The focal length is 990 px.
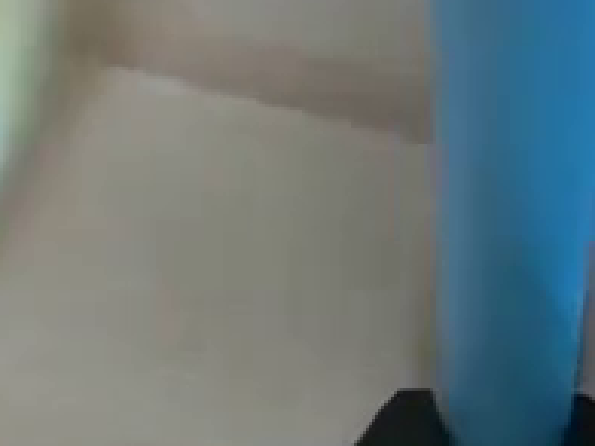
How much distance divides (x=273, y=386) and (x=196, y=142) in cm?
3.0

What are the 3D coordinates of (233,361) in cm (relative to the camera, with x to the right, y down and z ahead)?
(-0.7, 1.6, 11.8)

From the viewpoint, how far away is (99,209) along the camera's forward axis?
11.8 cm

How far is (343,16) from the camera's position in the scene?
10.6 cm

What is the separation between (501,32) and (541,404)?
0.122ft

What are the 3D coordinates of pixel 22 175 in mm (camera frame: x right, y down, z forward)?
(-31, -5, 119)

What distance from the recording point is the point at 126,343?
0.121m

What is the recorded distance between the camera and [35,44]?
0.111m

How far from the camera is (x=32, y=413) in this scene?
0.413 ft

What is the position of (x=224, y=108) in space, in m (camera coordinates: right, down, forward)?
(-0.008, -0.013, 0.112)

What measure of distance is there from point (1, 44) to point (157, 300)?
33mm

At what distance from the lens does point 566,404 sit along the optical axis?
99 mm

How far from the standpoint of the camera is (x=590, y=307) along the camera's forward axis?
10.6 centimetres

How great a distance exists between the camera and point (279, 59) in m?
0.109

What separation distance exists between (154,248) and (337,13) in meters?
0.034

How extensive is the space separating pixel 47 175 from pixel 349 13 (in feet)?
0.132

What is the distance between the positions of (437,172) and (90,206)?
41 millimetres

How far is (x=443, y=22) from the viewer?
99mm
